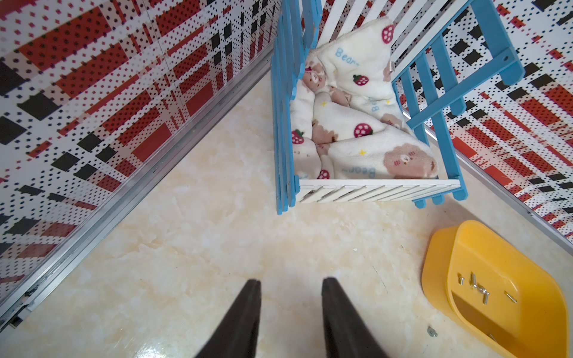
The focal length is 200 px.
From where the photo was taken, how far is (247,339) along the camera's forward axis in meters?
0.073

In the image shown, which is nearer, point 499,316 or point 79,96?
point 79,96

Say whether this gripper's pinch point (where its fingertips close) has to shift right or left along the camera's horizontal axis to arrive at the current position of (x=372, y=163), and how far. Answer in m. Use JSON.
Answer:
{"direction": "right", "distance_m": 0.131}

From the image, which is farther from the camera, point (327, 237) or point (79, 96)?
point (327, 237)

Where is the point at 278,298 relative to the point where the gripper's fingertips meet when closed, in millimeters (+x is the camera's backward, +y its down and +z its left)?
(-209, 123, 16)

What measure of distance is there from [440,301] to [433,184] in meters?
0.180

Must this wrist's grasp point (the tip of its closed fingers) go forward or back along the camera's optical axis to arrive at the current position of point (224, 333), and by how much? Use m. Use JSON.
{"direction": "back", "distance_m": 0.032}

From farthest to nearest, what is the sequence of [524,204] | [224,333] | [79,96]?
[524,204] > [79,96] > [224,333]

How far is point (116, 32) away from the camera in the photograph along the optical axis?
0.651 ft

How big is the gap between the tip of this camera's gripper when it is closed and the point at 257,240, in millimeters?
235

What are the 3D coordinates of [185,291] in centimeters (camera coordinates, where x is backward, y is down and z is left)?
(-27.8, 14.9, 14.4)

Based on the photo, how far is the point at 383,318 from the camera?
33.4 cm

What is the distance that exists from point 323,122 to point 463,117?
14.39 inches

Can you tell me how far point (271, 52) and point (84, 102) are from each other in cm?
39.1

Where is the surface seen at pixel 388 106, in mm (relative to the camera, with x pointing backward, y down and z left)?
(-415, -135, -204)

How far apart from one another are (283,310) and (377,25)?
442 mm

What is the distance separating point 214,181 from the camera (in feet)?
1.080

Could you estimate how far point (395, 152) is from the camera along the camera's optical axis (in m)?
0.320

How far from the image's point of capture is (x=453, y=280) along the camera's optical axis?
0.382m

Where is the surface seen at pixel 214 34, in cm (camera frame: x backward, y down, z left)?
(-31.9, -21.2, 11.9)

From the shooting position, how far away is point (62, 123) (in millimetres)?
205

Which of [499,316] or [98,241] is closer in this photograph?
[98,241]

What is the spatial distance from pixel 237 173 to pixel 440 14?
43.6cm

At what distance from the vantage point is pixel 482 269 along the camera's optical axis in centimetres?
40.6

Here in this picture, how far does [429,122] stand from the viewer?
0.515m

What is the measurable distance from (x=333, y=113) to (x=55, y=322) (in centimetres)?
46.0

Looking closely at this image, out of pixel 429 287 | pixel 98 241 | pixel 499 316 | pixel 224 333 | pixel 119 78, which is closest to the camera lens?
pixel 224 333
